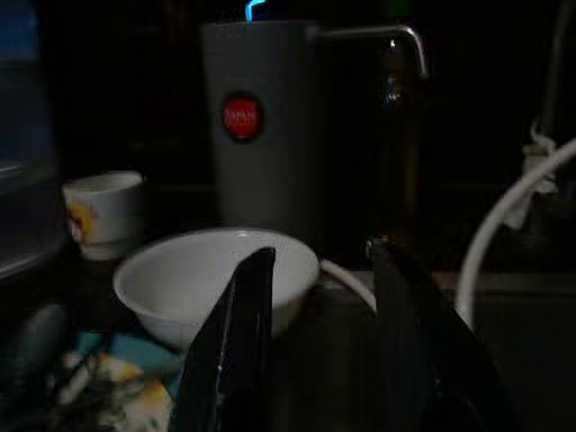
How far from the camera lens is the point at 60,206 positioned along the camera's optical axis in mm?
511

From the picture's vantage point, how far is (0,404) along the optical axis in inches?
10.32

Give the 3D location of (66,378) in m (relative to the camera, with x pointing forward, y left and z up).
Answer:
(0.285, 0.137, -0.100)

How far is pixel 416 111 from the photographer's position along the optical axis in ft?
1.519

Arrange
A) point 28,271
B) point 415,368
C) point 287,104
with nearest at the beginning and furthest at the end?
point 415,368 → point 287,104 → point 28,271

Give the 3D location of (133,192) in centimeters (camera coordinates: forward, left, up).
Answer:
(50.0, 17.1, 2.6)

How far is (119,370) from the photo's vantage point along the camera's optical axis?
11.68 inches

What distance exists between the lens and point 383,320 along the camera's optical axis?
98 millimetres

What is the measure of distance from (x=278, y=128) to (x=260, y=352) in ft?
1.163

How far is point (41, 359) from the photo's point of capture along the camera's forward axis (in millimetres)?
298

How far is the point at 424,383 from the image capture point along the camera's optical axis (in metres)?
0.070

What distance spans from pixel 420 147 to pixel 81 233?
1.230ft

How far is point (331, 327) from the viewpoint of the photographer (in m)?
0.430

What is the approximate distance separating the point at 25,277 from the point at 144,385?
0.267 m

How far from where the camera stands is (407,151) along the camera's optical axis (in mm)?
474

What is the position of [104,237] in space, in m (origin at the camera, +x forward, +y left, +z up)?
(0.494, 0.200, -0.023)

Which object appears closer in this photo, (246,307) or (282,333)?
(246,307)

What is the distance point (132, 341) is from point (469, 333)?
0.949 feet

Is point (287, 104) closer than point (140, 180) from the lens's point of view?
Yes

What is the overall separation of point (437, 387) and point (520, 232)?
0.487 m

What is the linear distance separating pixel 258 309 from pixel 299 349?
1.081 feet

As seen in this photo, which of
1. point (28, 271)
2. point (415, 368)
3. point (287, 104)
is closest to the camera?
point (415, 368)

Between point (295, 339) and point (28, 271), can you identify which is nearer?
point (295, 339)
